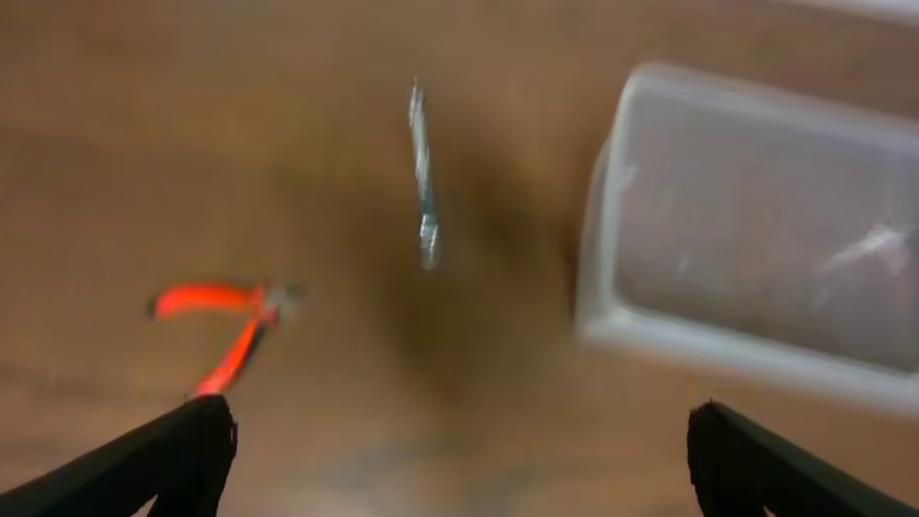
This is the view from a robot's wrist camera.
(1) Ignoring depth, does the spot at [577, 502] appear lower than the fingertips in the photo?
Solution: Yes.
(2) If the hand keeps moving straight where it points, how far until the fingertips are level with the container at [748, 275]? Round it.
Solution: Approximately 0.27 m.
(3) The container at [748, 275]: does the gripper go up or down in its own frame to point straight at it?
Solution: Down.
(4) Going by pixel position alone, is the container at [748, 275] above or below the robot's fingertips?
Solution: Above.
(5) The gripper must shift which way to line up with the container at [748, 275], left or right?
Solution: Right.
